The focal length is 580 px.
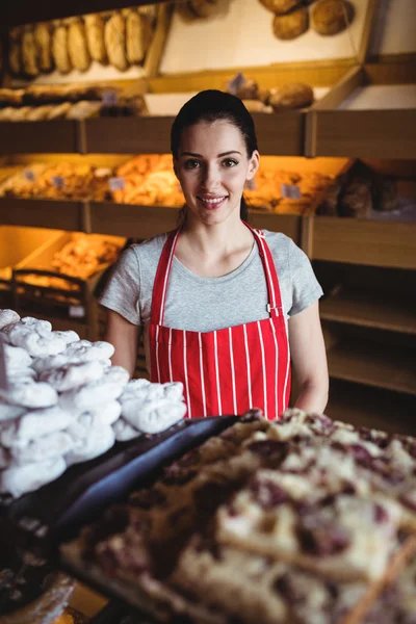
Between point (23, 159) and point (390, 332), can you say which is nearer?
point (390, 332)

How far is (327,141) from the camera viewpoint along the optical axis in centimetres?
295

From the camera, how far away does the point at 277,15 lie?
371 centimetres

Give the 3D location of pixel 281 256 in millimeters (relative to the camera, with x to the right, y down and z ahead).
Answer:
(222, -169, 1762)

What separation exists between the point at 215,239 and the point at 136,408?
81cm

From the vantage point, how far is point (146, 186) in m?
3.68

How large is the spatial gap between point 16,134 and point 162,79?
112 cm

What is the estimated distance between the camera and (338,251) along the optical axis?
303cm

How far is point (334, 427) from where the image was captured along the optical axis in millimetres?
1003

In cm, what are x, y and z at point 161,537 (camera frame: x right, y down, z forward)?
(-6, 29, 76)

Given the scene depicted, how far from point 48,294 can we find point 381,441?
3.38 meters

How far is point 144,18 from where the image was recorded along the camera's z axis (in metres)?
4.20

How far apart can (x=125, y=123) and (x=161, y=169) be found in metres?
0.37

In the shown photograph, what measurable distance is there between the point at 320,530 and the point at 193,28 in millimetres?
4108

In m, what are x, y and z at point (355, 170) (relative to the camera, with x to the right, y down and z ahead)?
(0.83, -0.80, 3.27)

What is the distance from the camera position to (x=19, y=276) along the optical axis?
420 cm

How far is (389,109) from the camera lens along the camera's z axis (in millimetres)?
2768

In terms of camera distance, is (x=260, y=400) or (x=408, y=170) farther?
(x=408, y=170)

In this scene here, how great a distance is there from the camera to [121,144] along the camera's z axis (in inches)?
144

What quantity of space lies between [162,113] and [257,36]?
0.80 metres

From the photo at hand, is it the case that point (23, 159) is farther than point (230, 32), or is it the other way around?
point (23, 159)

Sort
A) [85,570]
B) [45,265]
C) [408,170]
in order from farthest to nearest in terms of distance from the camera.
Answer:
1. [45,265]
2. [408,170]
3. [85,570]

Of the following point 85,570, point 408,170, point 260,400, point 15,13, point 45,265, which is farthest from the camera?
point 45,265
